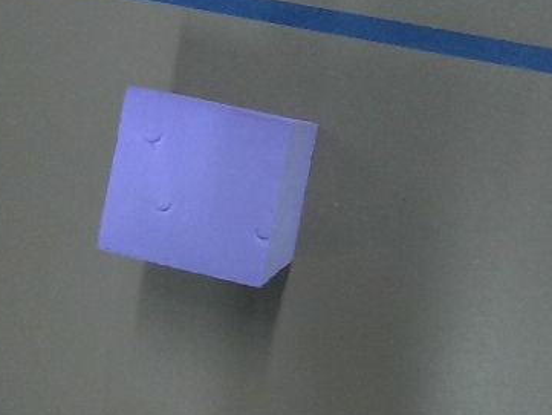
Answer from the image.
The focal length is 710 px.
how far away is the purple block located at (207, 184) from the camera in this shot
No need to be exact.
Looks like 250 mm.
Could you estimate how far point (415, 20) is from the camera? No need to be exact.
286 mm from the camera.
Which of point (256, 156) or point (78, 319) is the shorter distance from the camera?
Looks like point (256, 156).
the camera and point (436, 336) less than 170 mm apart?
no
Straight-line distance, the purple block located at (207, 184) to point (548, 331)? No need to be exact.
Around 153 mm, point to point.
